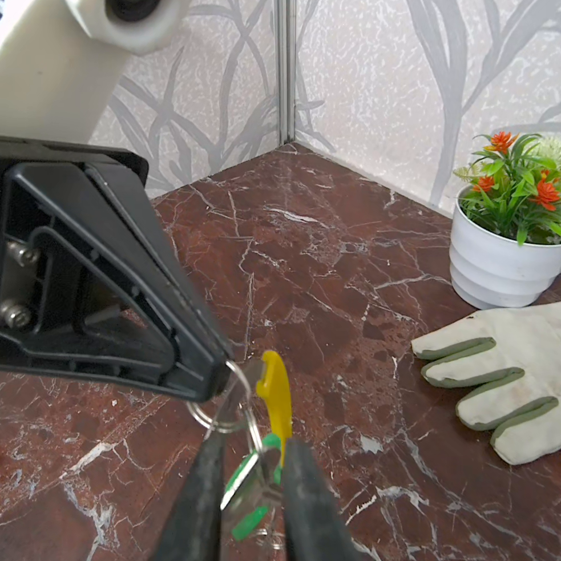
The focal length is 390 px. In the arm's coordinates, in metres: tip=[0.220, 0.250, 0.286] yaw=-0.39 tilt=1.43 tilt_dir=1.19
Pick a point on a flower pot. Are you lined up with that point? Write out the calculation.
Flower pot: at (504, 273)
Where the gripper would land if lowered straight down: below the picture
Offset right in the picture ~ 0.272 m
Offset up in the picture ~ 0.274 m
Picture right, in the arm's axes = (cos(yaw), sin(yaw)) = (cos(-0.39), sin(-0.39)) = (0.925, -0.380)
Picture up, in the arm's axes = (-sin(yaw), cos(yaw)) = (0.380, 0.925)
Move = offset right * picture right + offset up * picture up = 0.272 * (0.925, -0.380) + 0.274 * (0.380, 0.925) = (0.356, 0.150) m
Goal = tip + move = (0.220, 0.250) + (0.356, 0.150) = (0.576, 0.400) m
Length of the move = sqrt(0.356**2 + 0.150**2) = 0.386 m
Lined up (within 0.02 m)? 0.386 >= 0.02, so no
